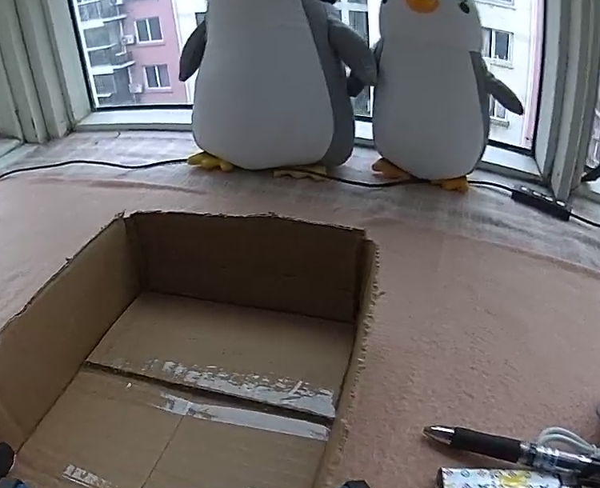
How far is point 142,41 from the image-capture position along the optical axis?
2.171ft

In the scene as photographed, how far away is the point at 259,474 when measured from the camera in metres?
0.214

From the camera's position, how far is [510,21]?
1.647 feet

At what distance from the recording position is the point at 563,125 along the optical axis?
0.491 metres

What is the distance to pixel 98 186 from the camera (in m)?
0.516

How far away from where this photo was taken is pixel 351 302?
30.4 centimetres

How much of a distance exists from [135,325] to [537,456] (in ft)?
0.825

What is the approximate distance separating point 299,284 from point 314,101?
0.250 meters

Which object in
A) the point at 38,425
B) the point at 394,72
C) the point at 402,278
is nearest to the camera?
the point at 38,425

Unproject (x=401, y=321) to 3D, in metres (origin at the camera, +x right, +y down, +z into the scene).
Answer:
(0.068, 0.048, 0.321)

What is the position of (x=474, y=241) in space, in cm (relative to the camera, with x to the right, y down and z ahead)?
(15.4, -0.8, 41.7)

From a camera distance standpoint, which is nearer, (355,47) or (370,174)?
(355,47)

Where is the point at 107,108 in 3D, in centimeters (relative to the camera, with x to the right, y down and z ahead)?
(-29.3, -23.0, 73.7)

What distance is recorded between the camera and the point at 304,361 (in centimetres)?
27.9

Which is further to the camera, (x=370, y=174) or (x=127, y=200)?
(x=370, y=174)

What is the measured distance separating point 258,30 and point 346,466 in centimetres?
40.0

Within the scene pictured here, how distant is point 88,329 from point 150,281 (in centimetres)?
6.4

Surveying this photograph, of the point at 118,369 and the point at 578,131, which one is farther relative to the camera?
the point at 578,131

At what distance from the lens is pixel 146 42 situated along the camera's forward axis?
2.170 ft

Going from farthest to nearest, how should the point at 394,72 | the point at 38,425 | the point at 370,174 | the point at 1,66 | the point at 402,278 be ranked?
the point at 1,66 > the point at 370,174 > the point at 394,72 > the point at 402,278 > the point at 38,425

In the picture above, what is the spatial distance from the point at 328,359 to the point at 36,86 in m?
0.636

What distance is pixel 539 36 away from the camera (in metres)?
0.495

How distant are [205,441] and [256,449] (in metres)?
0.027
